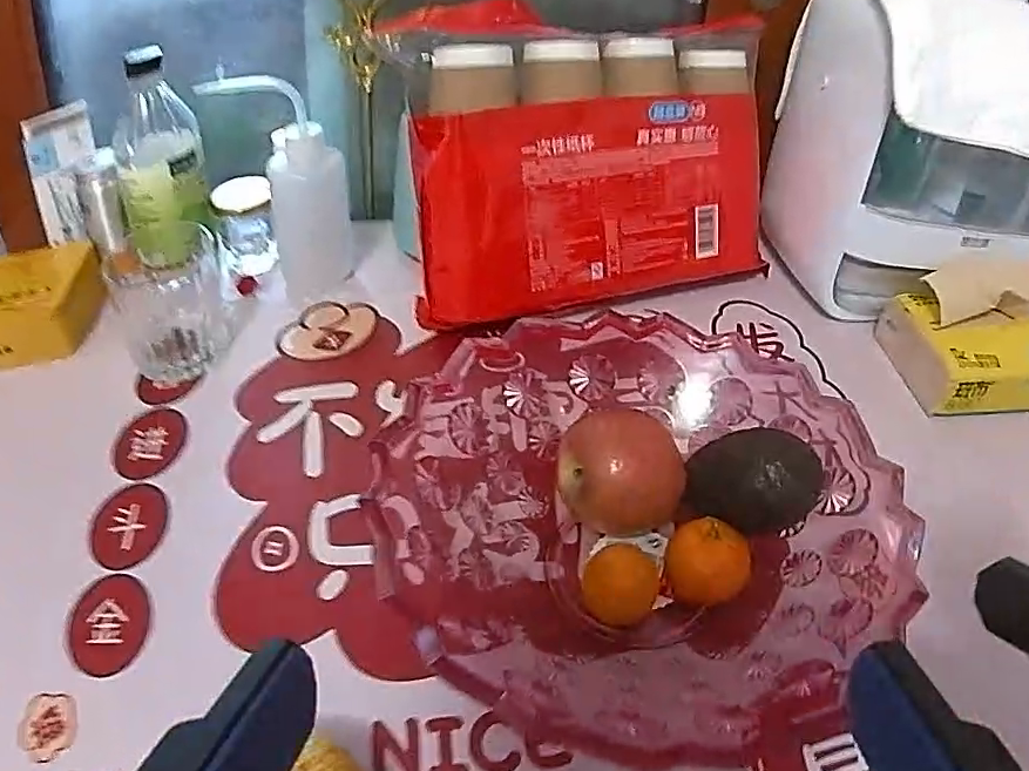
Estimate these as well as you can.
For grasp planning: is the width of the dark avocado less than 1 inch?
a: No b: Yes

a: No

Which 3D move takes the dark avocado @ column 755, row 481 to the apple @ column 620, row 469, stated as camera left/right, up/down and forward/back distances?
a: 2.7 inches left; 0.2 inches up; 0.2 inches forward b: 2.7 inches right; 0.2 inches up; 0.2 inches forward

a: 2.7 inches left; 0.2 inches up; 0.2 inches forward

